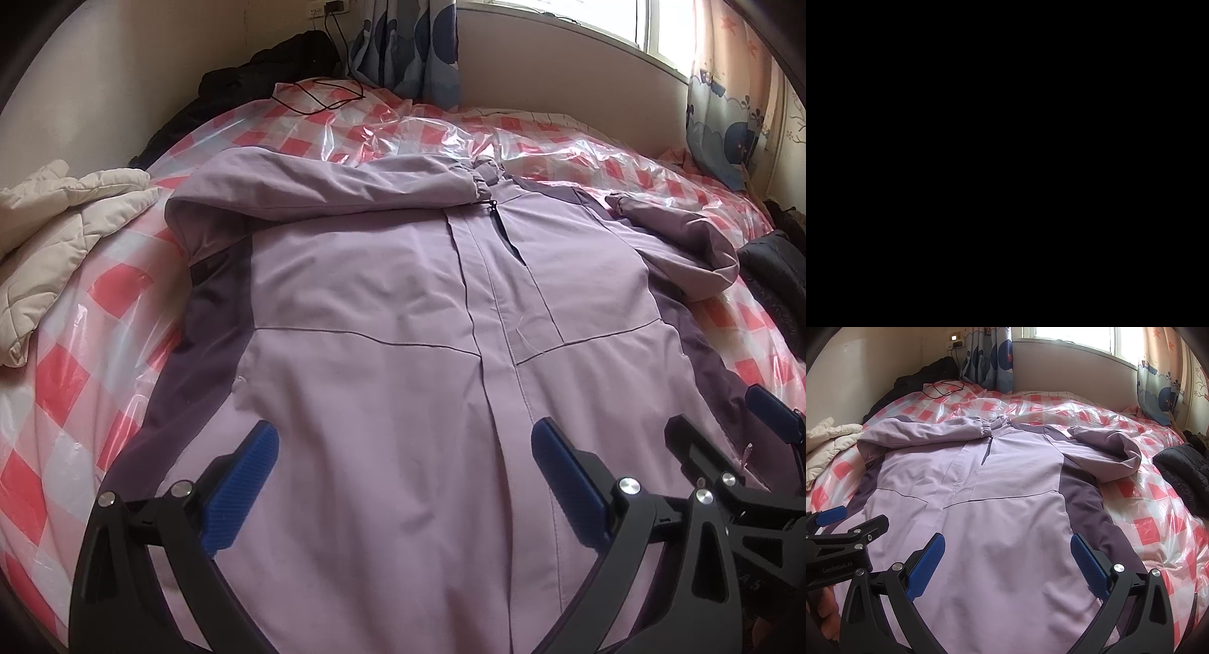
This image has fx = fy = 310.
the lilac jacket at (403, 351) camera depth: 206 millimeters
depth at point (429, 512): 138 millimeters
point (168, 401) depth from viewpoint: 191 millimeters
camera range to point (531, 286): 262 millimeters
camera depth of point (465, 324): 227 millimeters
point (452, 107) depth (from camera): 708 millimeters
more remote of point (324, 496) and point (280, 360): point (280, 360)
